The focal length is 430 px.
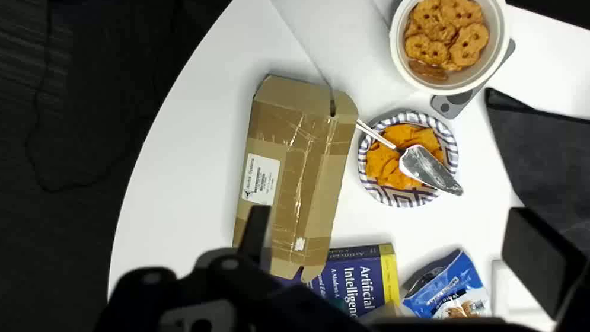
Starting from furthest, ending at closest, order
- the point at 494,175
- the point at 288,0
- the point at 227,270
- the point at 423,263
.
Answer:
the point at 423,263 → the point at 494,175 → the point at 288,0 → the point at 227,270

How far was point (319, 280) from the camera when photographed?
719 millimetres

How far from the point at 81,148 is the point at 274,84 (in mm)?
1161

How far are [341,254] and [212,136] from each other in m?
0.287

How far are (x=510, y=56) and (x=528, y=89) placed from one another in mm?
58

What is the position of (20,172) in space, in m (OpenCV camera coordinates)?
(-0.987, 0.025, 1.583)

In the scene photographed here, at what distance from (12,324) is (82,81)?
1.093 metres

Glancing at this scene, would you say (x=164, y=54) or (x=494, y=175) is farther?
(x=164, y=54)

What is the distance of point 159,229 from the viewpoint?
0.758 metres

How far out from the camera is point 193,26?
4.549ft

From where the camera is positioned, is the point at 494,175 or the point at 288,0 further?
the point at 494,175

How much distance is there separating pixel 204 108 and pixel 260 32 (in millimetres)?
145

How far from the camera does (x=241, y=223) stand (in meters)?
0.693

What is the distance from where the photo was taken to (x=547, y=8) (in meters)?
1.256

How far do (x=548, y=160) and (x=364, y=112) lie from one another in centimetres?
28.9

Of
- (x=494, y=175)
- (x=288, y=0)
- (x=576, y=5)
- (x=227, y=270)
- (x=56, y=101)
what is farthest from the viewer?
(x=56, y=101)

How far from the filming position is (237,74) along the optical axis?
661 mm

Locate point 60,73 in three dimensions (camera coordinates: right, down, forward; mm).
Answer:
(-777, -307, 1461)

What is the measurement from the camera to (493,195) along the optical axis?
2.266ft

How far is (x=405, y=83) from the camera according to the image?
641 millimetres

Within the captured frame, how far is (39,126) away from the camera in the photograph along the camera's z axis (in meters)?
1.525

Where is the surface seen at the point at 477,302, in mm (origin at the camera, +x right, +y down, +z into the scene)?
(311, 234, 735)

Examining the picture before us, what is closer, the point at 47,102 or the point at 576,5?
the point at 576,5
